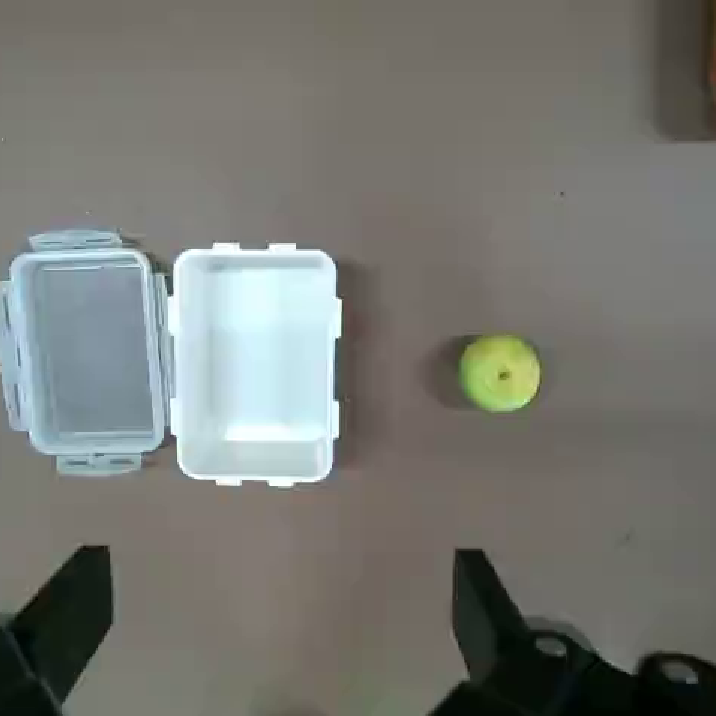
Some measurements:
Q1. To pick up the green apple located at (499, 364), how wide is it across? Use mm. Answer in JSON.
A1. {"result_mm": 78}

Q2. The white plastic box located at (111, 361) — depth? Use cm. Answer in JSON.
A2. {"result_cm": 65.1}

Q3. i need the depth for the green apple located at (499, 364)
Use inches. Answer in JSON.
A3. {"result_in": 22.7}

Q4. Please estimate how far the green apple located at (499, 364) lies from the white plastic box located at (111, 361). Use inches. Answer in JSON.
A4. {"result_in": 16.4}

